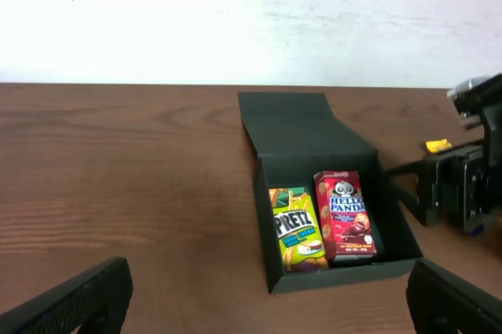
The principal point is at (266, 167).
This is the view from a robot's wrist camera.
1. With x right, y up, z backward as the camera axes, give the position of the lime-green Pretz packet relative to the gripper's fingertips in millimeters.
(43, -42, -355)
